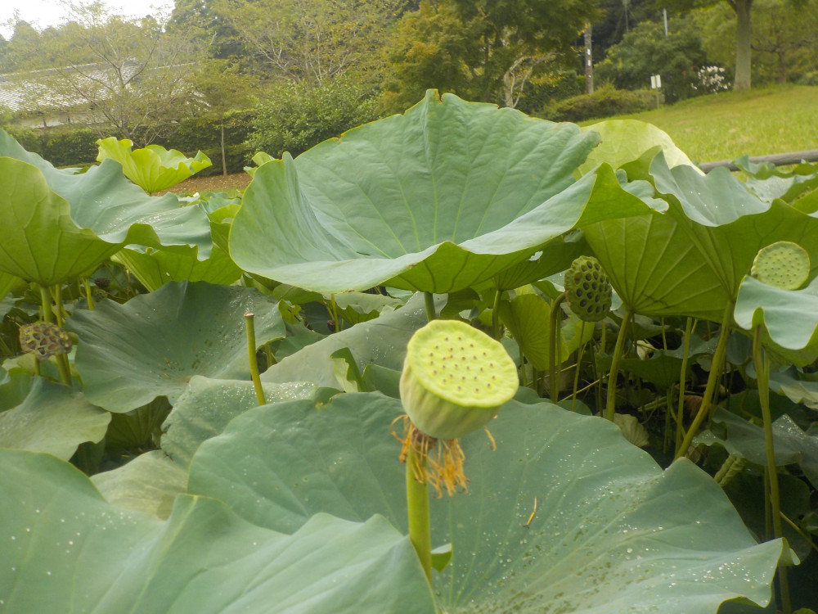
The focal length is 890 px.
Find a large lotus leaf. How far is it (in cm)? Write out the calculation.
Location: (423, 199)
Edges: (230, 235), (609, 169)
Apparent span = sqrt((609 - 230)**2 + (235 - 169)**2) = 385 px
True span ~ 39.4 cm
Depth = focal length * true span / apparent span = 890 * 39.4 / 385 = 91.1 cm
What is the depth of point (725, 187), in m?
0.905
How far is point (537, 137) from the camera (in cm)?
91.2
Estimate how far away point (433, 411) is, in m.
0.802
